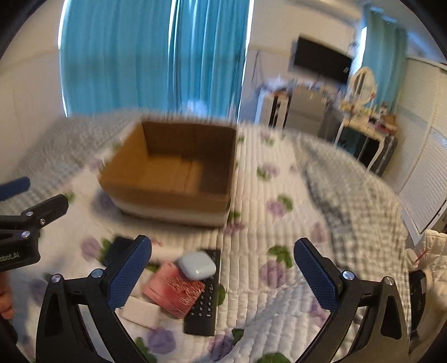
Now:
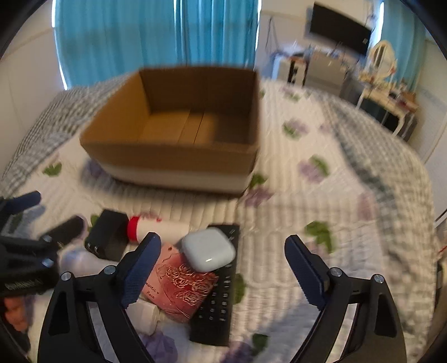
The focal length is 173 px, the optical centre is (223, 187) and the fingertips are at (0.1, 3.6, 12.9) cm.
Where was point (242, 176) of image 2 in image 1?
[221, 214]
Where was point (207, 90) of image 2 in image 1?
[196, 142]
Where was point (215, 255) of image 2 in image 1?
[202, 269]
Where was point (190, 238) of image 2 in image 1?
[184, 258]
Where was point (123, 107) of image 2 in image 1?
[129, 154]
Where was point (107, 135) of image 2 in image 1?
[117, 176]
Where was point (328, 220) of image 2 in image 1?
[287, 244]
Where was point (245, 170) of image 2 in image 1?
[222, 210]
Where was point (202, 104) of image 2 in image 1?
[191, 152]
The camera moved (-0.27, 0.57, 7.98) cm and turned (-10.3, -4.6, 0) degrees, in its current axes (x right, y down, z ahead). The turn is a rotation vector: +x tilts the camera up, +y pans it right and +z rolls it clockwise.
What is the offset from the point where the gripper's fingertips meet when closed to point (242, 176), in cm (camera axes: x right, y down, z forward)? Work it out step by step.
Match in image 1: (221, 214)
Lens distortion: small
With the camera's turn undone = (221, 214) rotated by (10.3, 4.6, 0) degrees = (235, 183)
Disparity in x = 235 - 242 = -7 px, too small to triangulate
Estimated depth: about 18.3 cm
Right of the camera = (x - centre x) * depth / focal length = (242 - 223) * 18.3 / 173 = 2.0 cm
Down from the camera = (y - centre y) * depth / focal length = (176 - 187) * 18.3 / 173 = -1.2 cm
From the fingertips = (right, down, depth) - fingertips = (2.0, -1.2, 18.3) - (0.1, 3.6, 12.9) = (1.9, -4.8, 5.4) cm
If I closed now, would that point be between the fingertips? no
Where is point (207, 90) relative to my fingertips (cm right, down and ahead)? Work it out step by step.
Match in image 1: (196, 142)
Lens distortion: too large to triangulate
Estimated depth: about 27.4 cm
Right of the camera: about -2.8 cm
Down from the camera: about -17.4 cm
From the fingertips = (right, down, depth) - fingertips = (-2.8, -17.4, 27.4) - (0.1, 3.6, 12.9) = (-2.9, -21.0, 14.5) cm
If I closed now, would that point be between the fingertips? no
